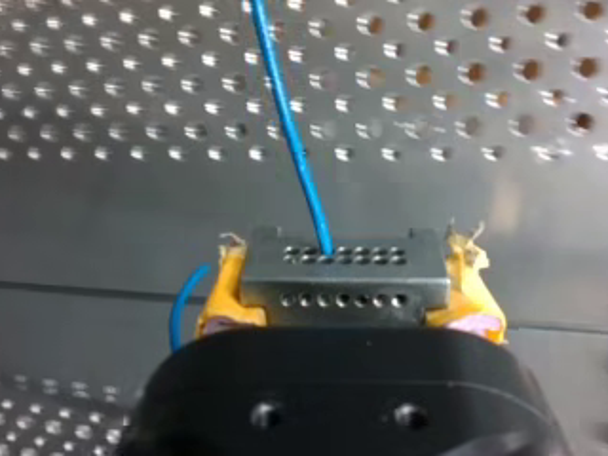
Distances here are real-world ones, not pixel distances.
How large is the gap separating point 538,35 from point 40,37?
0.729 ft

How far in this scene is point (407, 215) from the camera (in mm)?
234

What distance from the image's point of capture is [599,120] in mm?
203

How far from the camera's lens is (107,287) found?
0.29 m

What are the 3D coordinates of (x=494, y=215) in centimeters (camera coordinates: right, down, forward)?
(7.6, -0.5, 22.2)

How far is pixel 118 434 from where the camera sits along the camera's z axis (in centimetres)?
30.9

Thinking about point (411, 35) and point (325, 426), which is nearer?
point (325, 426)

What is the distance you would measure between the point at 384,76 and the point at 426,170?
4.1cm

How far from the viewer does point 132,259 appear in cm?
28.6

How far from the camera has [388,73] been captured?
226 mm

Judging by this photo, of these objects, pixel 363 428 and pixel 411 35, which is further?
pixel 411 35

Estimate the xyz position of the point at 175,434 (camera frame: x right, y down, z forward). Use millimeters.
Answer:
(-16, 26, 73)

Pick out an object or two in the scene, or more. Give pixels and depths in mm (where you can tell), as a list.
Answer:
- blue cable (295, 133)
- connector (342, 272): 118 mm

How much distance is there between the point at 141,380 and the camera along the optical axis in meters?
0.30

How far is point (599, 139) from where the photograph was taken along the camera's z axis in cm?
20.4

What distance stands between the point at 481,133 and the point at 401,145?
1.24 inches

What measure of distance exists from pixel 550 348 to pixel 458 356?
0.17 m

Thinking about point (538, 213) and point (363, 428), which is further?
point (538, 213)
